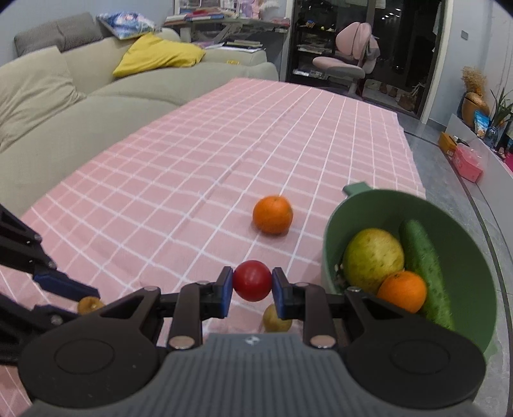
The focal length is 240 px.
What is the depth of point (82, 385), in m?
0.031
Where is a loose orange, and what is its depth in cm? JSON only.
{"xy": [273, 214], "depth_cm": 26.7}
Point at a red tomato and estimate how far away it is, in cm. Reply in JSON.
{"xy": [252, 280], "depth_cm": 13.9}
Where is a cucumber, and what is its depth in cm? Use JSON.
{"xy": [423, 263], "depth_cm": 17.9}
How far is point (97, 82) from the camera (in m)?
0.881
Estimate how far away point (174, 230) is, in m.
0.280
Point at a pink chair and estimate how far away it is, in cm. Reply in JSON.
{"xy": [346, 58], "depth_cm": 179.9}
